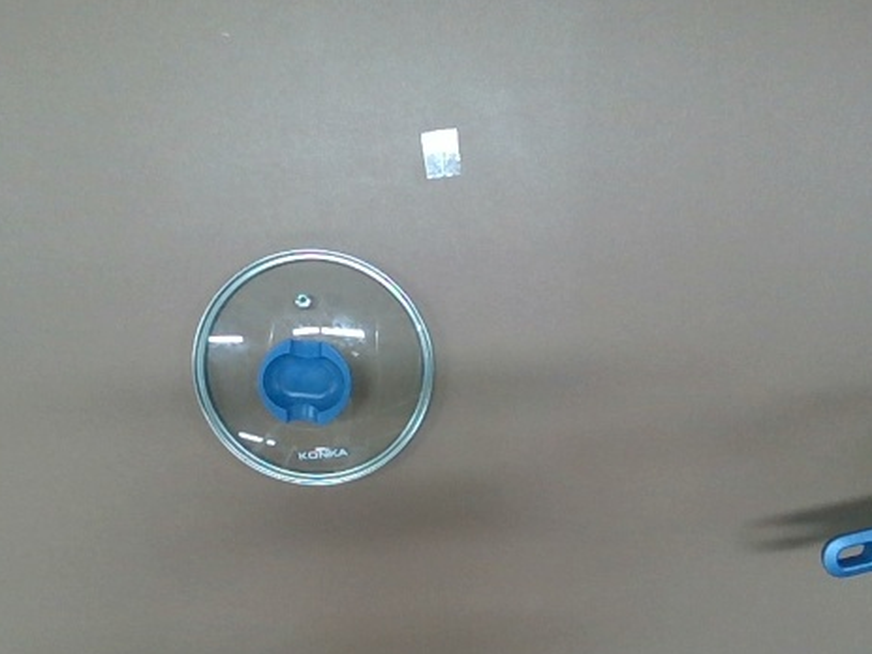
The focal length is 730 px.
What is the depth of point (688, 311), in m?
0.53
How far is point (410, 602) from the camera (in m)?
0.57
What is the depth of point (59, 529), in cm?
55.2
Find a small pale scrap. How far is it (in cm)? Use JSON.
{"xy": [442, 155], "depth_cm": 49.8}
